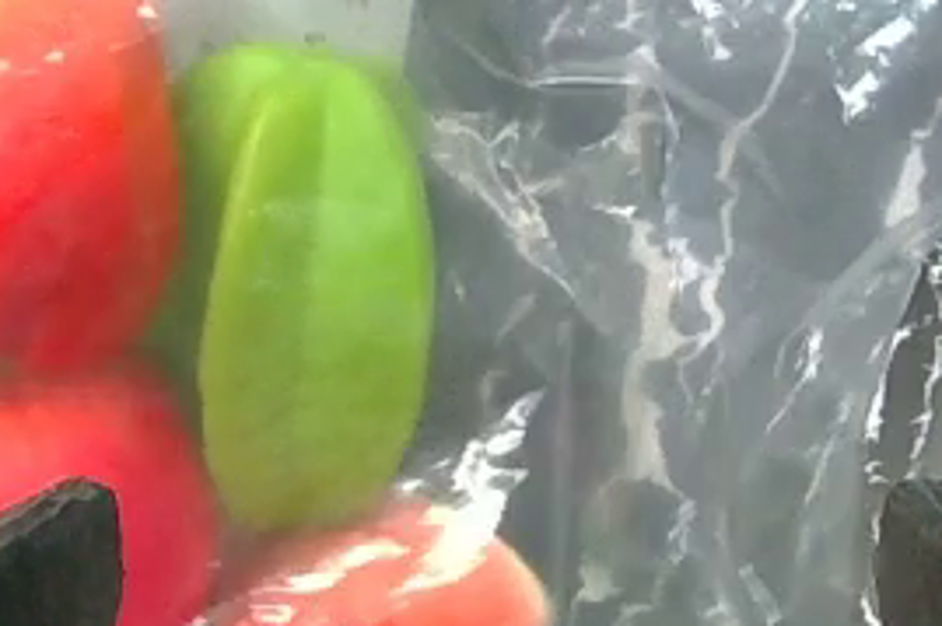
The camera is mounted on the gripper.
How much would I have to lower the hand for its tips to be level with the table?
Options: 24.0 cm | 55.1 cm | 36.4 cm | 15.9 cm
15.9 cm
